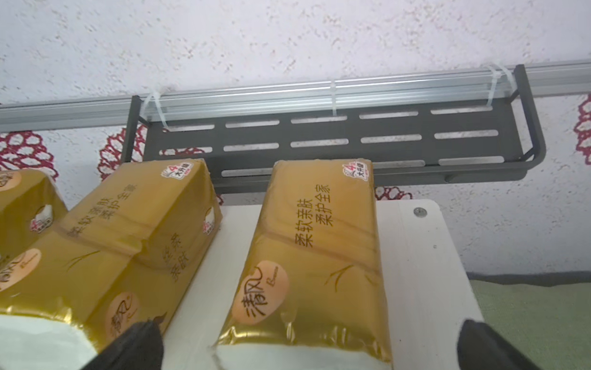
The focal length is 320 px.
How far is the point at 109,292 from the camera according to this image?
196mm

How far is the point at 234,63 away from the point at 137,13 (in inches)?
5.20

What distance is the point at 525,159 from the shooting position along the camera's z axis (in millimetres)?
347

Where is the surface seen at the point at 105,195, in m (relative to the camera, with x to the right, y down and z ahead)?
(-0.149, 0.006, 0.262)

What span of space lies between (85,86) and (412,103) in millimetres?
460

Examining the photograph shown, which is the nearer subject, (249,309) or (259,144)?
(249,309)

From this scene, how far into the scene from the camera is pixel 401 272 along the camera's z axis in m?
0.260

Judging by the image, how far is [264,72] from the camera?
1.425ft

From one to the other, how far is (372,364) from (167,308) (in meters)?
0.162

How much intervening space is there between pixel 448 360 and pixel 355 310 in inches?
3.78

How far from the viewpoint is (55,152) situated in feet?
1.760

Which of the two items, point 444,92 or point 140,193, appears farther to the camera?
point 444,92

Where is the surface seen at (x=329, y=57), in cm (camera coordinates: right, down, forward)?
(4.6, -15.7, 41.4)

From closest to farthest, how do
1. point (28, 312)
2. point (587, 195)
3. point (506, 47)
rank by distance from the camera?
point (28, 312), point (506, 47), point (587, 195)

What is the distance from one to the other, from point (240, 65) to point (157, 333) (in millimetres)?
385

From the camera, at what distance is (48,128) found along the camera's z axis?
50.0 centimetres

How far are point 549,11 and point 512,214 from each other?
296 millimetres

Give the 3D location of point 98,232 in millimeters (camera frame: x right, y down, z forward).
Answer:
(-132, 28, 226)

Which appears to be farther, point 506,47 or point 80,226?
point 506,47

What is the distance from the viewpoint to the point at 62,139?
0.522 meters

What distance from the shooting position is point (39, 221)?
0.324 meters

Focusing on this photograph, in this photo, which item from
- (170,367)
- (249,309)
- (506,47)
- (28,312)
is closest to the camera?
(249,309)

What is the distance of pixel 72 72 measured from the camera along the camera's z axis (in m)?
0.460
